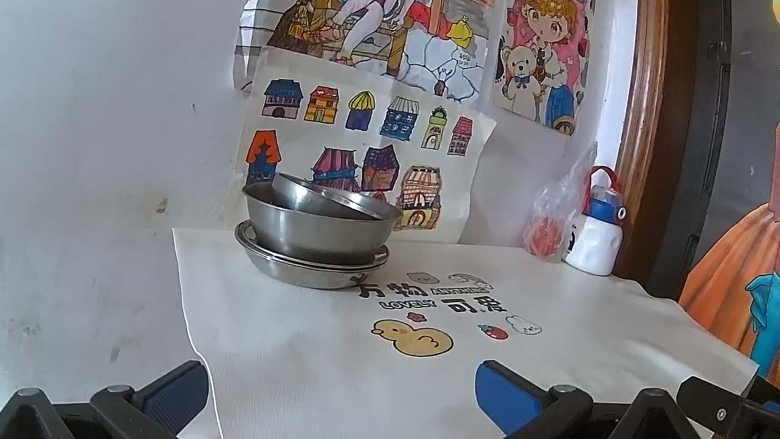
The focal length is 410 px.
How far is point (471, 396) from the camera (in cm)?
28.0
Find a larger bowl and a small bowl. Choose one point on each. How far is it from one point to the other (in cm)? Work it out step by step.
Larger bowl: pixel (316, 239), depth ~ 37.6 cm
Small bowl: pixel (304, 196), depth ~ 37.6 cm
Offset across the image ~ 4.1 cm
Depth offset = 37.6 - 37.6 = 0.0 cm
Straight-line distance = sqrt(offset across the image**2 + depth offset**2) = sqrt(4.1**2 + 0.0**2) = 4.1 cm
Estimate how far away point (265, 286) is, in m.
0.385
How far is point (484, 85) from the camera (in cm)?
58.0
